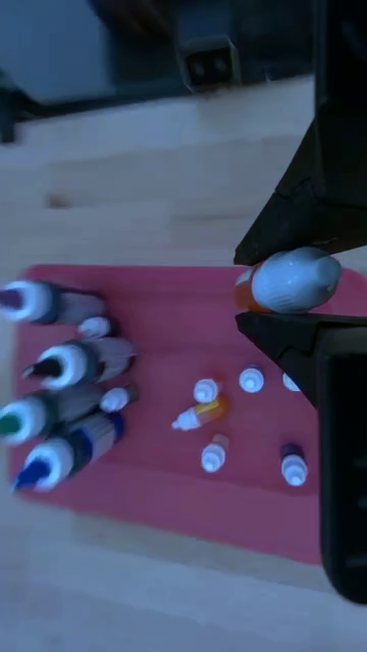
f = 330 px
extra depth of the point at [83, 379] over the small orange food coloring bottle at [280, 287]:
16.4 centimeters
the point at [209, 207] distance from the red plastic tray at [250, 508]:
27.0 centimeters
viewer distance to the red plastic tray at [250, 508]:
28.2 centimeters
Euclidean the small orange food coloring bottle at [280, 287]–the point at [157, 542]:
31.5 centimeters
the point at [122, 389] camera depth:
29.1 centimeters
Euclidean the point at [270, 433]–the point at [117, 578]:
20.7 centimeters
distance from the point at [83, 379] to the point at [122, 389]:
5.7 centimeters
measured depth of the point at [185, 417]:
27.8 centimeters
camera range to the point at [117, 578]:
31.3 centimeters
